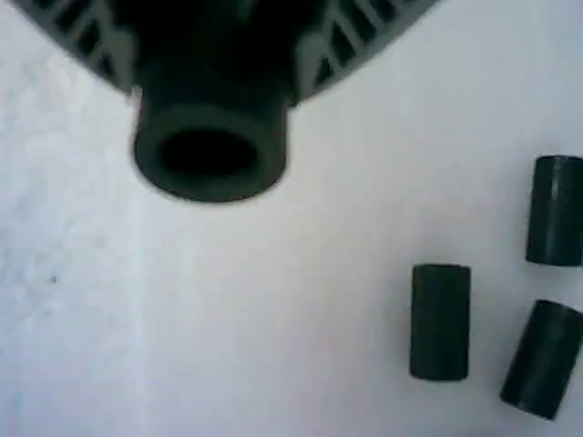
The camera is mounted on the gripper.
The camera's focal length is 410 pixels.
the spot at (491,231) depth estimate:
264 mm.
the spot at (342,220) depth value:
278 mm.
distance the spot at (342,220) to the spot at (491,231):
95 mm.
